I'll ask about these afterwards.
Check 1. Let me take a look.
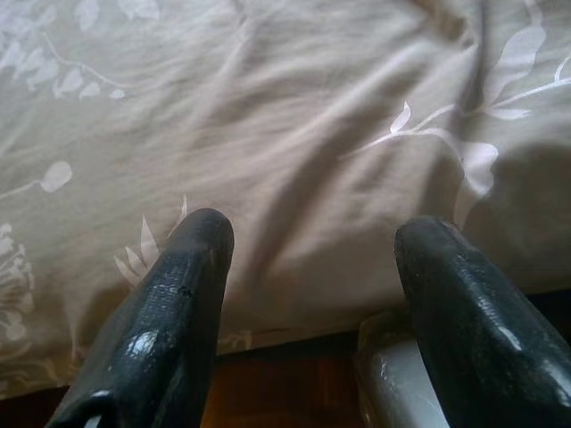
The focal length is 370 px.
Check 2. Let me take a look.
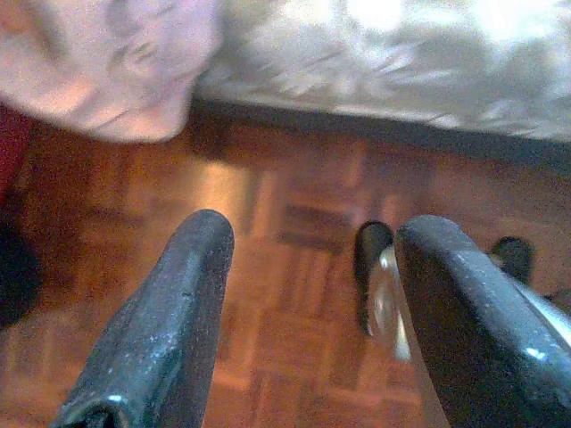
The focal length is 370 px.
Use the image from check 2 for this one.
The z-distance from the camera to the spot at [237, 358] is 0.68 meters.
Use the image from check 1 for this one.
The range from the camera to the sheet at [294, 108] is 0.22 meters.
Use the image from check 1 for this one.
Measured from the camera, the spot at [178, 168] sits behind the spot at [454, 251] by 0.14 meters.
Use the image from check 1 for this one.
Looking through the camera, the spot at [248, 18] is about 0.25 meters away.
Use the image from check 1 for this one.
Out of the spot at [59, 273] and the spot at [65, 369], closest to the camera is the spot at [59, 273].
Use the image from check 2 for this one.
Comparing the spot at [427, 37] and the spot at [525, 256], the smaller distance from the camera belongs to the spot at [427, 37].
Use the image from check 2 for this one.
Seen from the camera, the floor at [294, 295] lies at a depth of 0.67 meters.
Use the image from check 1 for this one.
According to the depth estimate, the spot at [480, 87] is 0.20 meters from the camera.
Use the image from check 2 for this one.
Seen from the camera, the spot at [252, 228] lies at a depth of 0.67 meters.
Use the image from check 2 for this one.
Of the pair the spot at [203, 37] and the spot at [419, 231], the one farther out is the spot at [203, 37].
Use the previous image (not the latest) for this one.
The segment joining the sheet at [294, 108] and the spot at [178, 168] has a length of 0.08 meters.
